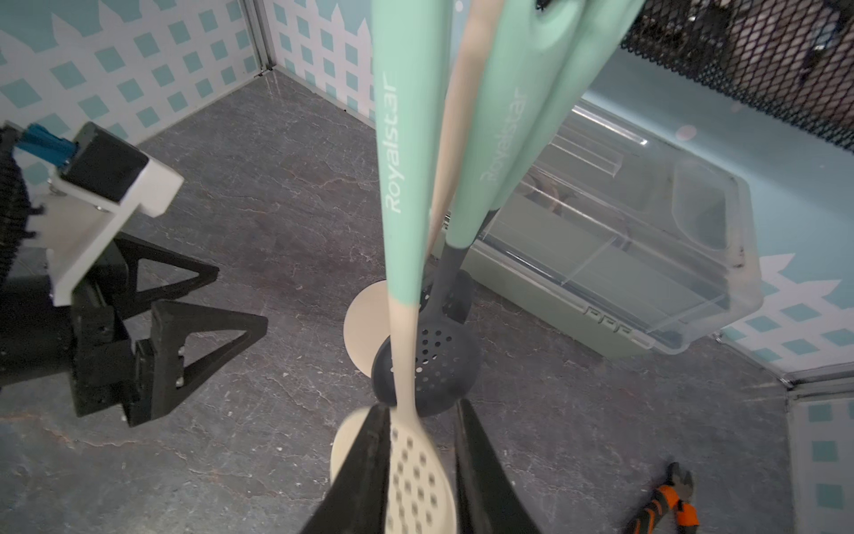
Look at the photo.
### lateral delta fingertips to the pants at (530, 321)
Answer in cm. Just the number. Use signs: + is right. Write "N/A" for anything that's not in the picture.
N/A

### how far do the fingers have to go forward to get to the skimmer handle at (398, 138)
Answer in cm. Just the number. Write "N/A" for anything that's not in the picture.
2.4

